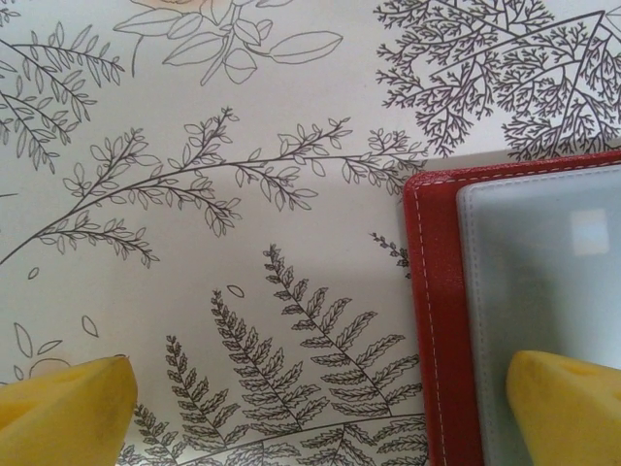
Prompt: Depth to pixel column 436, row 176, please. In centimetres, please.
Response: 9.9 cm

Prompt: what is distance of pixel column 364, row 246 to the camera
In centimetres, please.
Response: 10.4 cm

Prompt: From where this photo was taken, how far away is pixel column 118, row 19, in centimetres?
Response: 10.7 cm

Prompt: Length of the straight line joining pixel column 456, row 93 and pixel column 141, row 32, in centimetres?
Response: 9.0 cm

